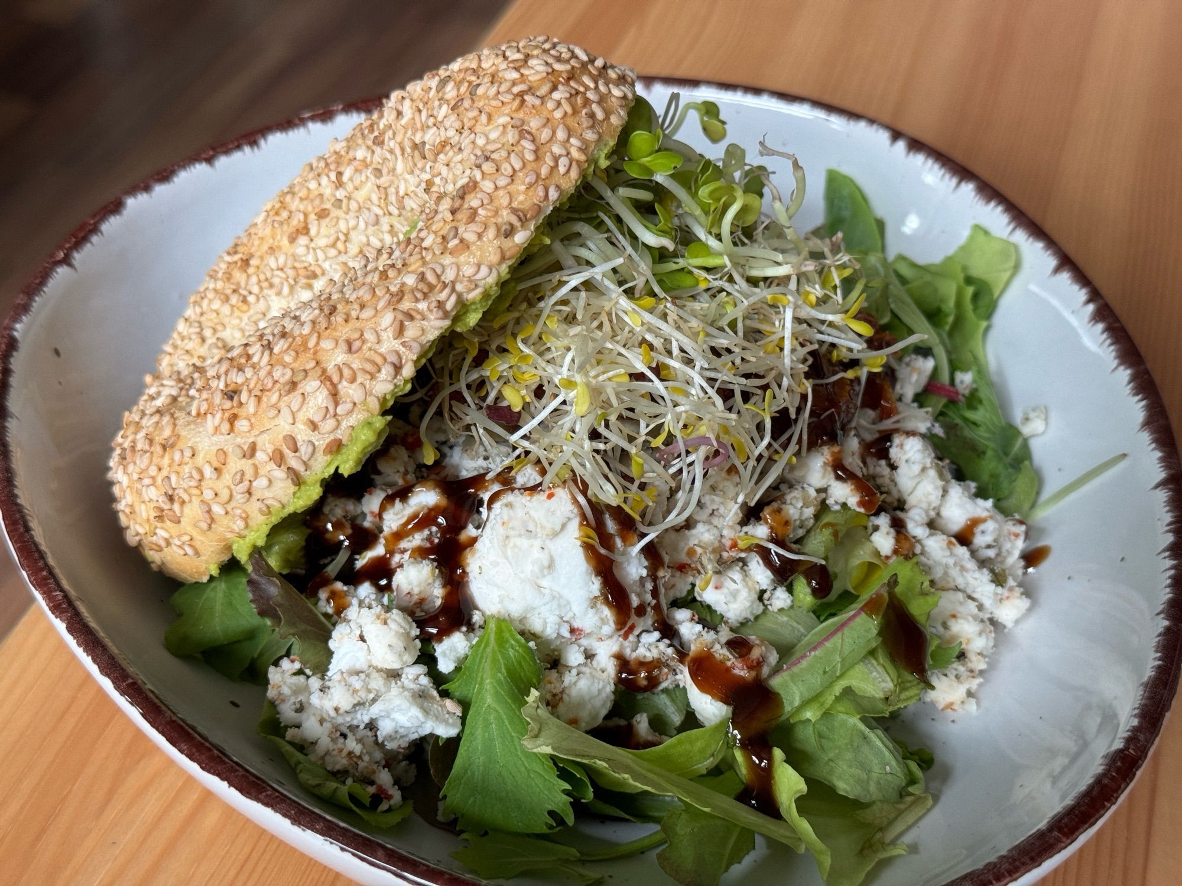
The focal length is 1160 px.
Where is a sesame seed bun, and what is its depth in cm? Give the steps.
Location: (352, 293)
Edge pixels: (130, 543), (574, 47)
Apparent size = sqrt((574 - 130)^2 + (543 - 47)^2) = 666 px
Actual size: about 10.8 cm
Depth = focal length * actual size / apparent size = 1160 * 10.8 / 666 = 18.8 cm
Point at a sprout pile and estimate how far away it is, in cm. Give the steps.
Location: (661, 328)
Edge pixels: (430, 456), (809, 233)
Apparent size = sqrt((809 - 430)^2 + (456 - 233)^2) = 440 px
Actual size: about 7.6 cm
Depth = focal length * actual size / apparent size = 1160 * 7.6 / 440 = 20.0 cm
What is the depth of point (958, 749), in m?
0.195
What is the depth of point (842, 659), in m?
0.184
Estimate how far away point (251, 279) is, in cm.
22.3
